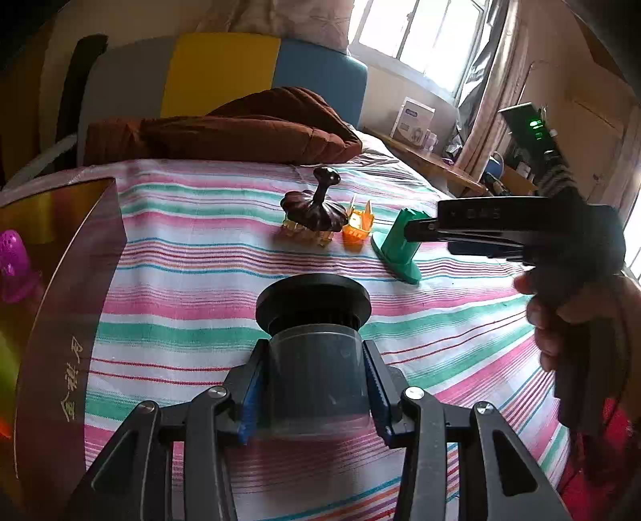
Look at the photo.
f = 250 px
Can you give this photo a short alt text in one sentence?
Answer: A robot gripper holds a black-lidded container over a striped bedsheet with small colourful objects on it, while a person holds another device at the right.
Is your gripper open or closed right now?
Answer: Partly open, around a container
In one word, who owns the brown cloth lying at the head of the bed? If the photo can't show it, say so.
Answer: Unknown
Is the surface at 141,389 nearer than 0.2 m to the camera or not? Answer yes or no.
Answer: yes
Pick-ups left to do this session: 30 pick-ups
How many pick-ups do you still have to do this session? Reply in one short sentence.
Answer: I have 30 pick-ups left to do this session.
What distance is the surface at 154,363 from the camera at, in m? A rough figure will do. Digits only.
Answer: 0.10
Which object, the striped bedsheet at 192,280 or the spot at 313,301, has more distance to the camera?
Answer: striped bedsheet
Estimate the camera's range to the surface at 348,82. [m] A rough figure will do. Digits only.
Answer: 0.72
